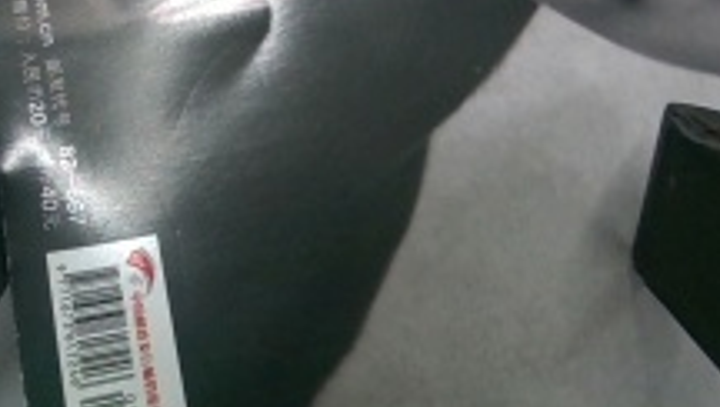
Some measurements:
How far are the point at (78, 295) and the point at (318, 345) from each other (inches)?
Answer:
1 inch
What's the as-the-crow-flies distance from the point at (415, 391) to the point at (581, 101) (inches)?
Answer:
2 inches
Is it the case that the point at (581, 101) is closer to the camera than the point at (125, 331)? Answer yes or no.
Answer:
no
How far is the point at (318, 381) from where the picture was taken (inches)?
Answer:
4 inches
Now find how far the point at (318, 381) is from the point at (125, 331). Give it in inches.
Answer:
1 inch
